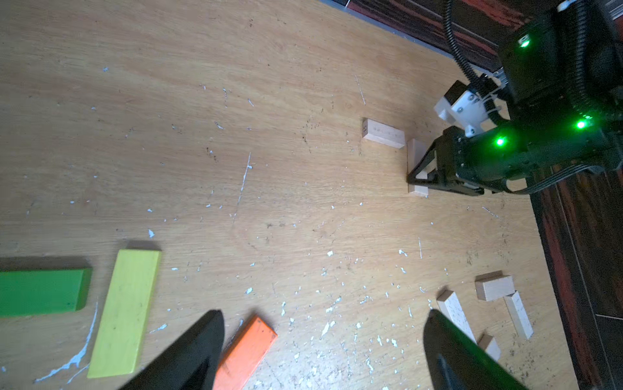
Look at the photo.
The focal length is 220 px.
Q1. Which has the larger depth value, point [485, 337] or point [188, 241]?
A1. point [485, 337]

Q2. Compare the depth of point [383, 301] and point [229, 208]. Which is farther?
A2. point [383, 301]

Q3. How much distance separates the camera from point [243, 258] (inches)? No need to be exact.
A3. about 9 inches

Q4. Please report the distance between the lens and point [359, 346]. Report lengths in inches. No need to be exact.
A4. about 11 inches

